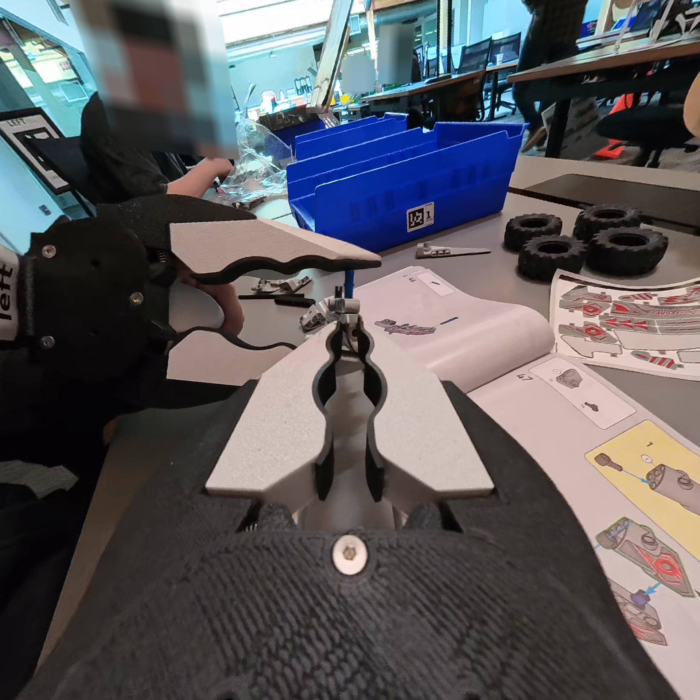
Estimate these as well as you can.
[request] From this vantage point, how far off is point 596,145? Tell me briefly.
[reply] In this image, the depth of point 596,145 is roughly 81.3 in.
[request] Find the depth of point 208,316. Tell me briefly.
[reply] The distance from the camera to point 208,316 is 6.7 in.
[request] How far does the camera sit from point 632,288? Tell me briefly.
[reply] Looking through the camera, point 632,288 is about 10.1 in away.
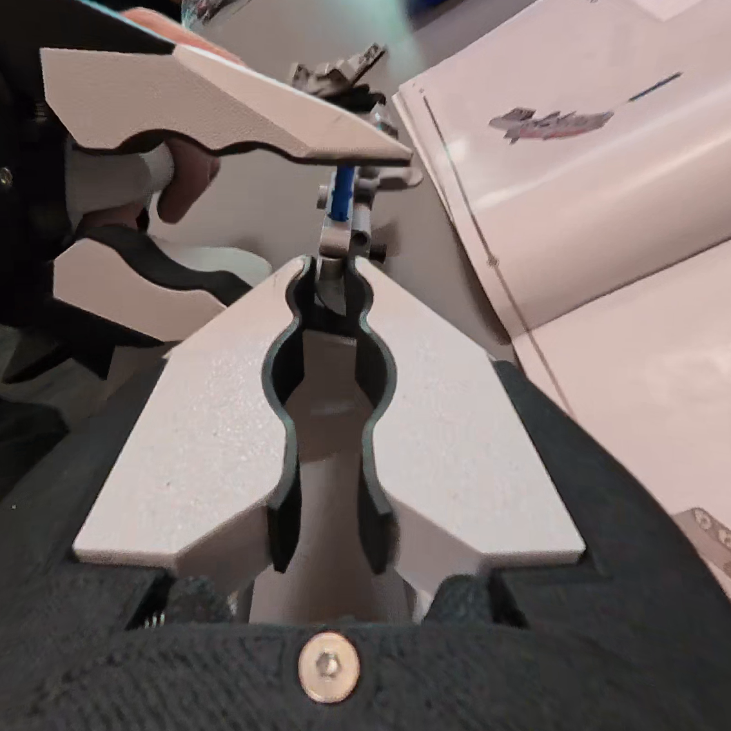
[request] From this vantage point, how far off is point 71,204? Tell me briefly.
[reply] In this image, the depth of point 71,204 is roughly 6.3 in.
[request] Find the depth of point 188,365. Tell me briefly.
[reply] The distance from the camera to point 188,365 is 3.6 in.
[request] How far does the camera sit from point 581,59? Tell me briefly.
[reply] Looking through the camera, point 581,59 is about 8.8 in away.
